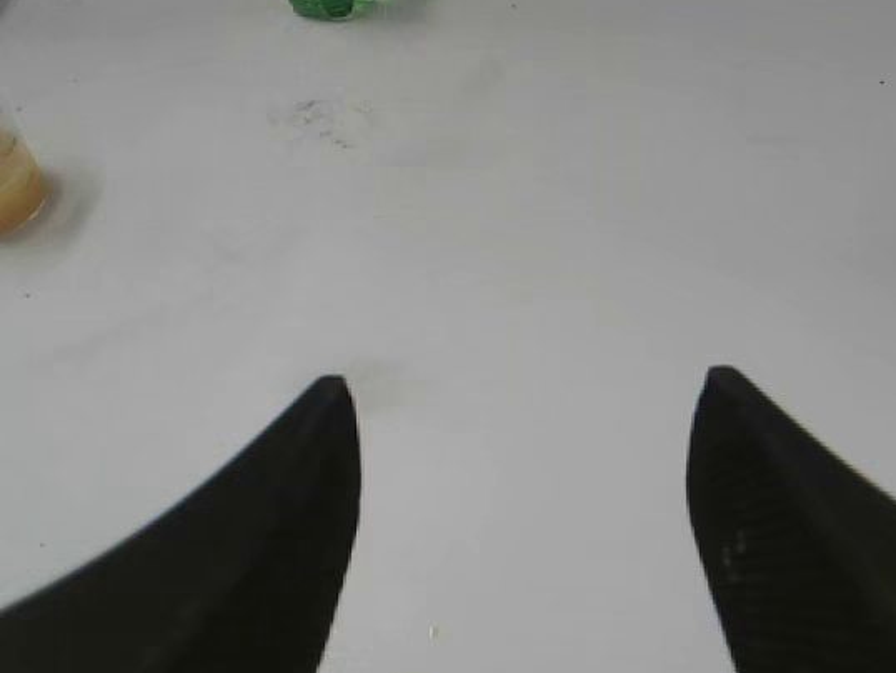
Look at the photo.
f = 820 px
The side-to-side move that centers the gripper on the cup is 10.1 inches to the left.
Ignoring sideways offset, the cup is ahead of the fingertips along the gripper's axis by 12.4 inches.
